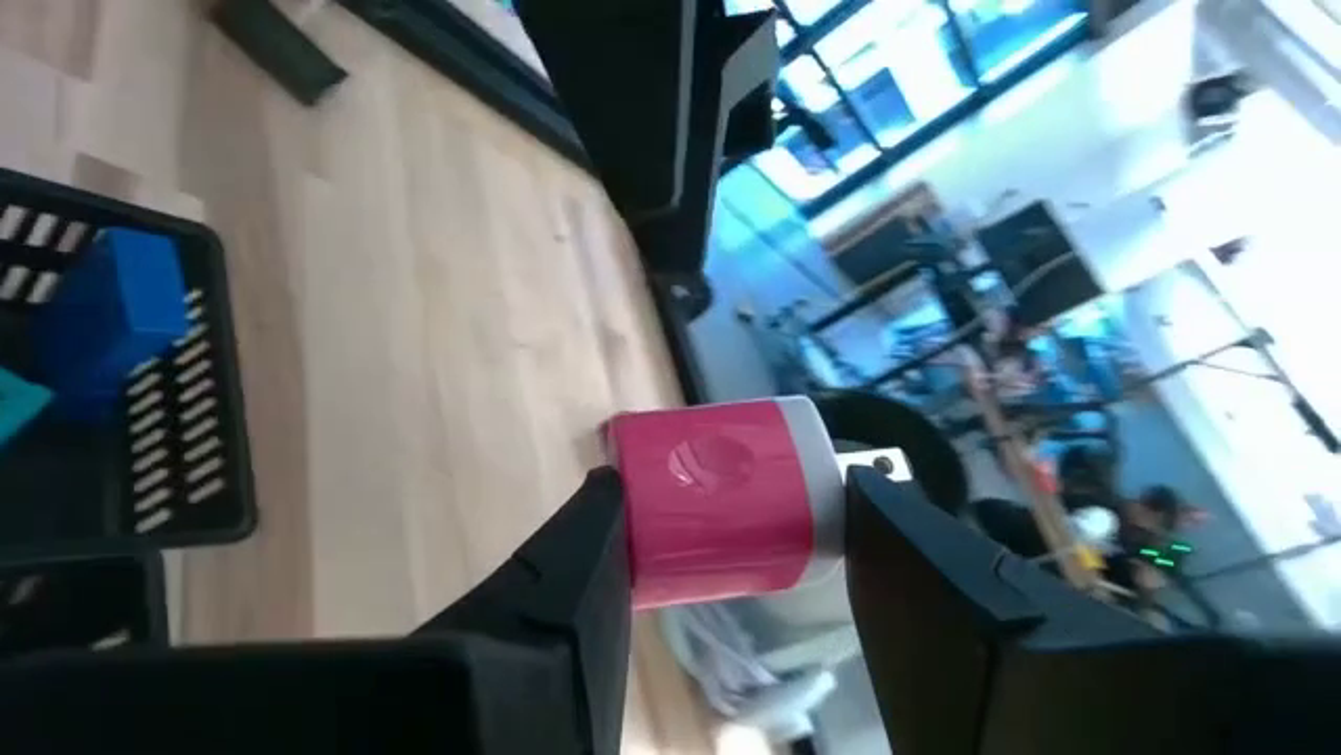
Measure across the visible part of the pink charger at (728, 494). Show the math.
Actual size ≈ 2.8 cm
Edge pixels: (717, 405), (742, 595)
Size in pixels = sqrt((742 - 717)^2 + (595 - 405)^2) = 192 px
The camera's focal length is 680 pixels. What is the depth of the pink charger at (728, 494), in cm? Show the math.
Distance = focal length * actual size / size in pixels = 680 * 2.8 / 192 = 9.9 cm
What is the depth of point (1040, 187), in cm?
384.0
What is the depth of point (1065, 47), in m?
3.661
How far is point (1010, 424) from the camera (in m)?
3.065
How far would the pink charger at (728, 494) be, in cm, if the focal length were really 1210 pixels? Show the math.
Distance = focal length * actual size / size in pixels = 1210 * 2.8 / 192 = 17.6 cm
